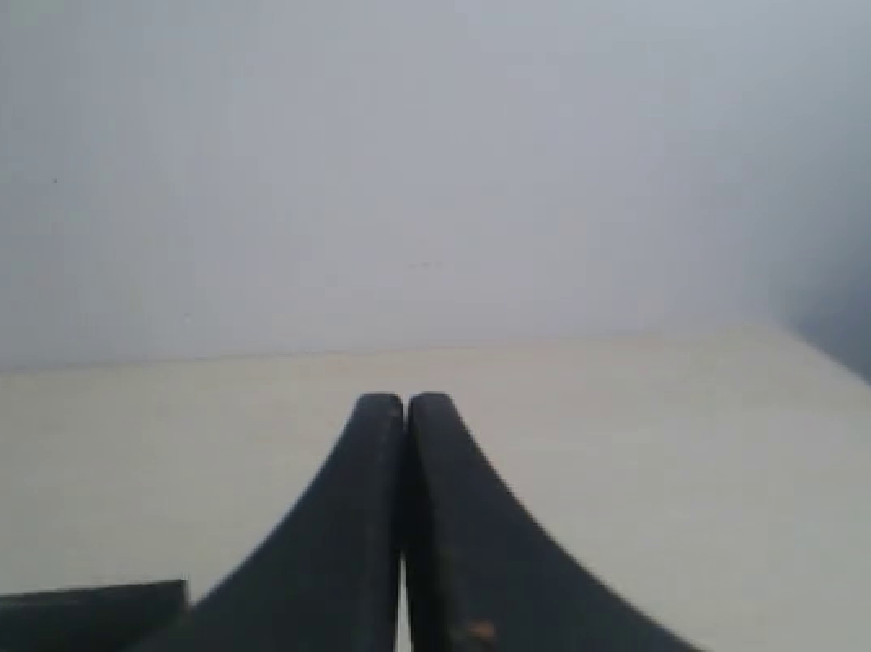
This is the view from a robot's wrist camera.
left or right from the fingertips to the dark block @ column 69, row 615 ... left
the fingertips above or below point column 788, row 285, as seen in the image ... below
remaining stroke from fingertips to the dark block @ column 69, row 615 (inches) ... 6.6
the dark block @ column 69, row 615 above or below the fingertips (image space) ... below
